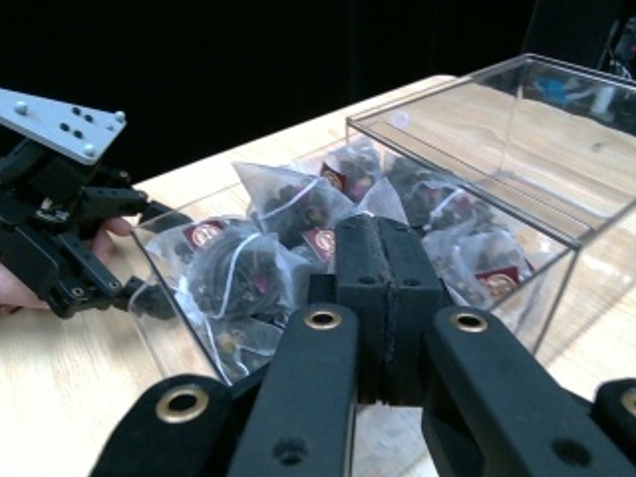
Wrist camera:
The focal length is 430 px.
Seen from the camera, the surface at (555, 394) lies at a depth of 5.5 cm.
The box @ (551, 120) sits 34.6 cm from the camera.
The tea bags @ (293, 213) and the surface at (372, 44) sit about 124.4 cm from each other.
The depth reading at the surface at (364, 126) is 26.8 cm.
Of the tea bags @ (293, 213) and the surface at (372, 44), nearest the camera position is the tea bags @ (293, 213).
